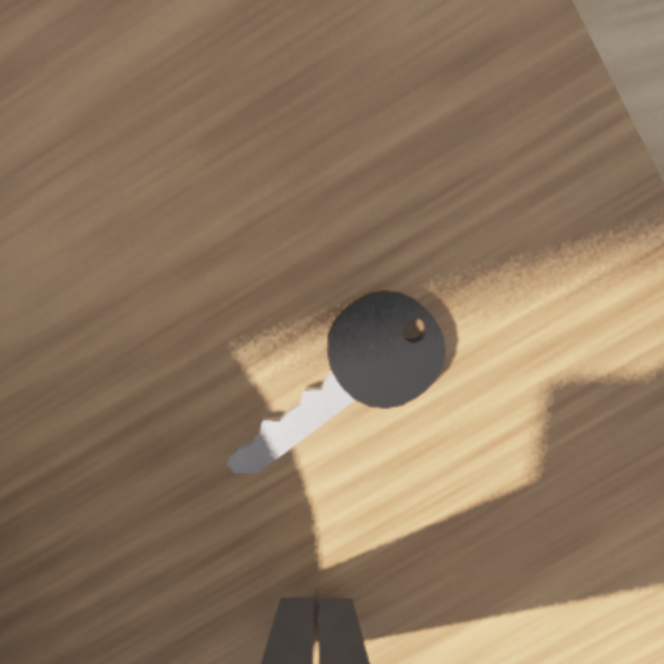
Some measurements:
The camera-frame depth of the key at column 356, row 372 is eleven centimetres.
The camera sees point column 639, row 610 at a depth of thirteen centimetres.
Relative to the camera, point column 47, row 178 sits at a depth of ten centimetres.
